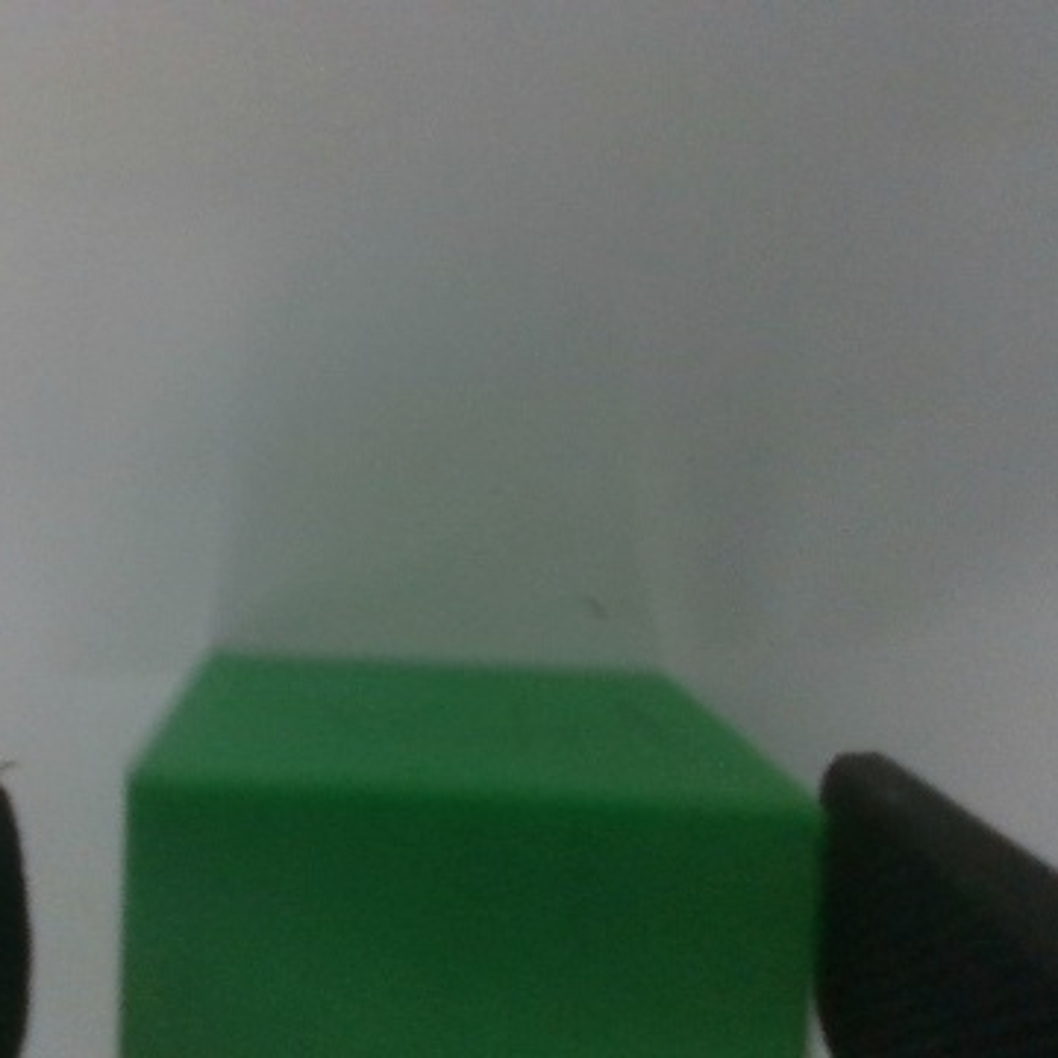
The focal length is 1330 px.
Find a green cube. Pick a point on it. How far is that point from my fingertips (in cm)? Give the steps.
Where the fingertips would meet: at (426, 855), depth ≈ 11.9 cm
Green cube: at (471, 862), depth ≈ 10.3 cm
Forward = object depth - fingertip depth = 10.3 - 11.9 = -1.6 cm
Right of the fingertips ≈ 0.3 cm
Down from the fingertips ≈ -0.3 cm
Distance = √(forward² + right² + down²) = √((-1.6)² + 0.3² + (-0.3)²) = 1.7 cm
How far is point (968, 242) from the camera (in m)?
0.15
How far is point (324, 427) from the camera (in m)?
0.15
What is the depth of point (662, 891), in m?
0.10
